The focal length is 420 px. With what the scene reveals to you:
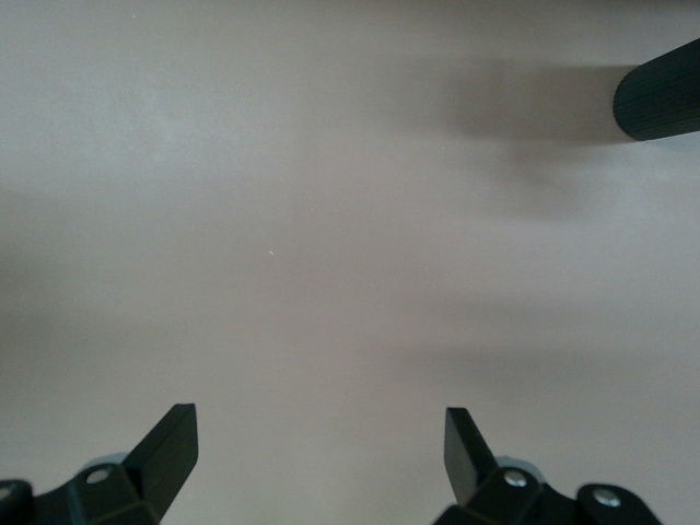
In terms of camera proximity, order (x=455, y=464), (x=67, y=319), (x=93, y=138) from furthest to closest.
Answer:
(x=67, y=319) → (x=93, y=138) → (x=455, y=464)

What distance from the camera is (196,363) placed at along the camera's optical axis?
58.4cm

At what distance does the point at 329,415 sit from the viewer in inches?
23.62

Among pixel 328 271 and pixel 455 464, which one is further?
pixel 328 271

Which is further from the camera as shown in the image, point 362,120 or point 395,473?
point 395,473

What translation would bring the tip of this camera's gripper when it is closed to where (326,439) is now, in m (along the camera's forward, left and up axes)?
(0.443, 0.027, -0.192)

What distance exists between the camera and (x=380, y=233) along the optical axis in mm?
558

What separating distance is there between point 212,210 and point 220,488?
0.405m

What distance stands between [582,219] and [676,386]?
28.8cm

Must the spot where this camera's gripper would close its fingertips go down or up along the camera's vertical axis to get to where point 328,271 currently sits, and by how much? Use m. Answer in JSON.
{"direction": "up", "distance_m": 0.050}

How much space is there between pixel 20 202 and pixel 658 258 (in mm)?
851

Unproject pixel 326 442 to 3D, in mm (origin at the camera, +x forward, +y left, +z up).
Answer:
(607, 38, -257)

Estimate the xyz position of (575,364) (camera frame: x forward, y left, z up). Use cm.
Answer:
(59.3, -31.5, -14.2)

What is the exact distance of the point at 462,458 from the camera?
125 millimetres

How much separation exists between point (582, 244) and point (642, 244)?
0.272 feet

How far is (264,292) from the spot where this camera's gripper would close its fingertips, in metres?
0.420

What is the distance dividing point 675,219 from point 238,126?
58.8 centimetres

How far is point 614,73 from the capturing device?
529 millimetres

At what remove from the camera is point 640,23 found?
52.0cm

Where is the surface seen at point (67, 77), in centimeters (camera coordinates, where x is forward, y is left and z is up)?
(52.0, 35.4, 23.2)

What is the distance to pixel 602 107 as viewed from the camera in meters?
0.536

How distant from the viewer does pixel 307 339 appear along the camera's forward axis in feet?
1.906

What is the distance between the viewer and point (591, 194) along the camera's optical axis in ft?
1.817

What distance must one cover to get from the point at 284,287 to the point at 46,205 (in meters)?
0.326

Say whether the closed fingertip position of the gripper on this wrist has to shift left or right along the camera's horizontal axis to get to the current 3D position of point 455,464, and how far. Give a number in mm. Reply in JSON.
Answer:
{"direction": "right", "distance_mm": 44}

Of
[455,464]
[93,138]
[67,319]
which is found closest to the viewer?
[455,464]

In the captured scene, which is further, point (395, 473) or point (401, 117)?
point (395, 473)
